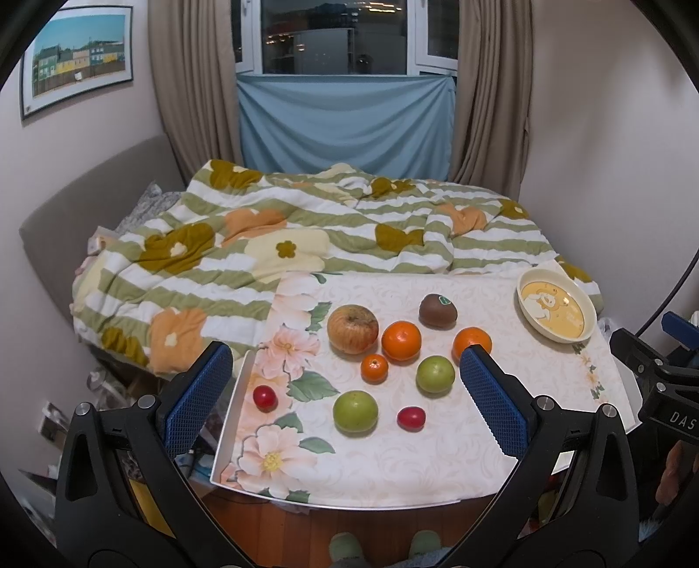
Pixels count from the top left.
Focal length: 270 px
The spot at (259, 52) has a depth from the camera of 44.5 inches.
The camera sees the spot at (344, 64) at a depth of 47.9 inches.
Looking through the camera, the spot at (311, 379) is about 13.6 inches away.
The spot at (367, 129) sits 57.2 inches from the camera.
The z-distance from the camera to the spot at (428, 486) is 8.7 inches.
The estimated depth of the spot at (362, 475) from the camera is 9.5 inches.
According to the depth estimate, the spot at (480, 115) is 45.8 inches from the camera.
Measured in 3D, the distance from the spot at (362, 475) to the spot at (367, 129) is 63.6 inches.
